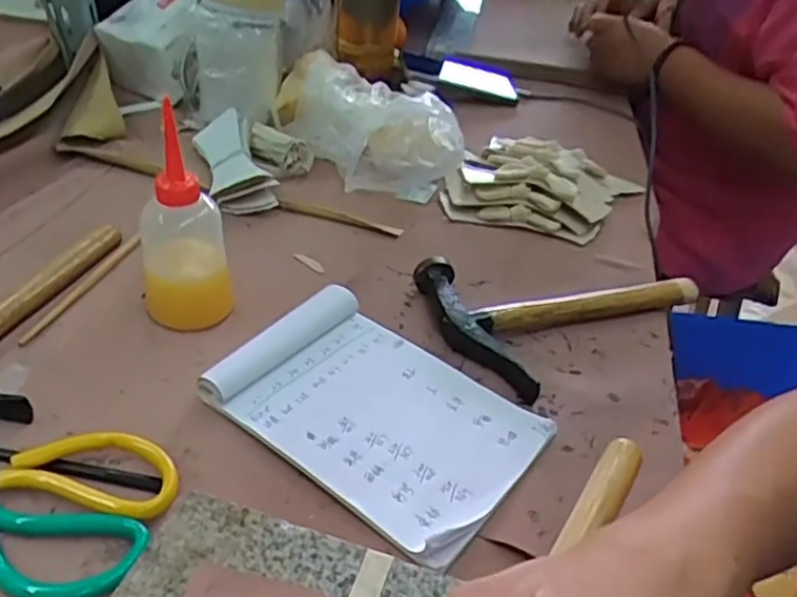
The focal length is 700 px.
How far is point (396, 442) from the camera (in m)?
0.46
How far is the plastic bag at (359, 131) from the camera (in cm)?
77.4
